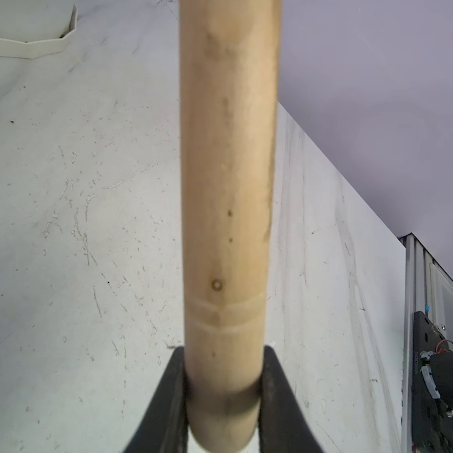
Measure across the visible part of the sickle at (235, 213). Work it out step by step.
Actual span ≈ 2.0 cm
Endpoints: (182, 213), (272, 213)
Span in pixels = 272 - 182 = 90 px
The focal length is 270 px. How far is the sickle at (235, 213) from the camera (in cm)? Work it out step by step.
Depth = focal length × actual span / span in pixels = 270 × 2.0 / 90 = 6.0 cm
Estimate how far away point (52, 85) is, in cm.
26.6
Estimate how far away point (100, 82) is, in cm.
30.3
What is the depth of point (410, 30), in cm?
45.4
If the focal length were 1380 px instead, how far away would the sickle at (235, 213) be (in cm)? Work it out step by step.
Depth = focal length × actual span / span in pixels = 1380 × 2.0 / 90 = 30.7 cm
